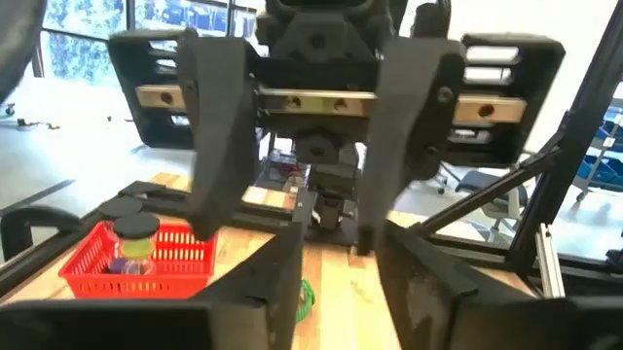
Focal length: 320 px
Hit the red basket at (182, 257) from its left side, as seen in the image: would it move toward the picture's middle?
yes
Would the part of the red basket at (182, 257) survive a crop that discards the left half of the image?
no
